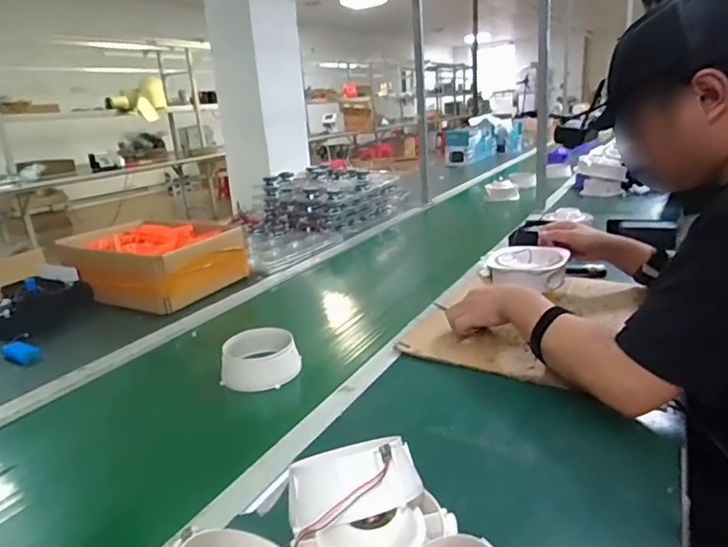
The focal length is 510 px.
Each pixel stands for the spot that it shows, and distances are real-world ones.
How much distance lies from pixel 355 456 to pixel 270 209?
133.6 cm

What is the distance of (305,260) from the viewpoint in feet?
4.441

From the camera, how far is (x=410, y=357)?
31.89 inches

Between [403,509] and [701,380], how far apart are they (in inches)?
20.84

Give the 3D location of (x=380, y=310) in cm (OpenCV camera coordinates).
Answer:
(6.3, 14.1, 194.4)

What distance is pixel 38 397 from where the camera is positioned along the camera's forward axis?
2.523 feet

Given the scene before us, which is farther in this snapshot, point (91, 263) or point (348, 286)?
point (348, 286)

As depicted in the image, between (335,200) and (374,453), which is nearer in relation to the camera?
(374,453)

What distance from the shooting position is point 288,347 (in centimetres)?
80.9

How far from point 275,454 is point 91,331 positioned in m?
0.626

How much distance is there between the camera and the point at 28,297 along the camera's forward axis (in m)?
1.069

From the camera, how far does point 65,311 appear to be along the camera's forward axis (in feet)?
3.494

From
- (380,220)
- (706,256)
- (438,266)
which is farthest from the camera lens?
(438,266)

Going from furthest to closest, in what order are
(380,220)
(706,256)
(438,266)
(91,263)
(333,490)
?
(438,266)
(380,220)
(91,263)
(706,256)
(333,490)

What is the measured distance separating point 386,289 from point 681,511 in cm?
146.4

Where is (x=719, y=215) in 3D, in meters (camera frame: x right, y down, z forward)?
(0.433, -0.071, 0.619)

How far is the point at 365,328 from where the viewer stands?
1937 mm

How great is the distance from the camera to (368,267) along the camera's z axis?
185.9 centimetres

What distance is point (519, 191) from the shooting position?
196.1 centimetres

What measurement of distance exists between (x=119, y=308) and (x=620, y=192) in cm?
163.3

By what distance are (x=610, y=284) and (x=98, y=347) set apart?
1.028m

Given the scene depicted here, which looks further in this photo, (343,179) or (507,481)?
(343,179)

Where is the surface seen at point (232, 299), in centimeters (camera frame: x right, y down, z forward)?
(-28.6, 5.6, 110.8)
